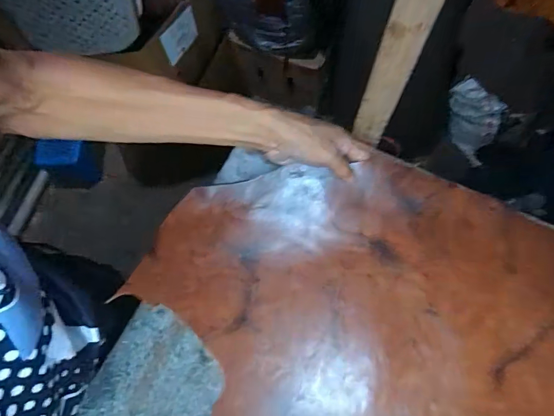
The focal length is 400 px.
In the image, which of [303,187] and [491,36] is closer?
[303,187]

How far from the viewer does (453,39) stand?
46.29 inches

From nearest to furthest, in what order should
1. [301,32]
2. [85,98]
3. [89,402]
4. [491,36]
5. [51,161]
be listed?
[85,98] → [89,402] → [491,36] → [301,32] → [51,161]

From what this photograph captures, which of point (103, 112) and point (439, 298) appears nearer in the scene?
point (103, 112)

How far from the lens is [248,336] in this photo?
453 millimetres

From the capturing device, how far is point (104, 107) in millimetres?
361

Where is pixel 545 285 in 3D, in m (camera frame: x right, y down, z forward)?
(0.315, 0.091, 0.468)

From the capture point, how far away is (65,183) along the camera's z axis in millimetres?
1502

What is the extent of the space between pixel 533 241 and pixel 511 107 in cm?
95.8

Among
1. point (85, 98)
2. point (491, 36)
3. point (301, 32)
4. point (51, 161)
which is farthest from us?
point (51, 161)

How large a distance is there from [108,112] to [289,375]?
0.328 meters

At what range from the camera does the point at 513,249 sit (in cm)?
47.8

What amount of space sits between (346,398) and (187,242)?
0.250 m

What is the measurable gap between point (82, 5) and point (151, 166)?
2.342 feet

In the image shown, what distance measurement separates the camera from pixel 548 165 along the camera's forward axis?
130.5 centimetres

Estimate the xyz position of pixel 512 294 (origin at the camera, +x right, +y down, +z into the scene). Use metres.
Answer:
(0.274, 0.100, 0.464)

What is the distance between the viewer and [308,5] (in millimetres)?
1162

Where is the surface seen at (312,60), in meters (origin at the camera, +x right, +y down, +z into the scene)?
(0.117, -0.480, 1.299)

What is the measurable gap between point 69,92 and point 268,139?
188mm

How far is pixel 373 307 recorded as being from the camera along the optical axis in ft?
1.511

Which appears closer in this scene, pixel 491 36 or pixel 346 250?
pixel 346 250

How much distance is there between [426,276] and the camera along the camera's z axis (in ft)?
1.534

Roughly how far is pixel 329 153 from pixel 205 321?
0.235 meters
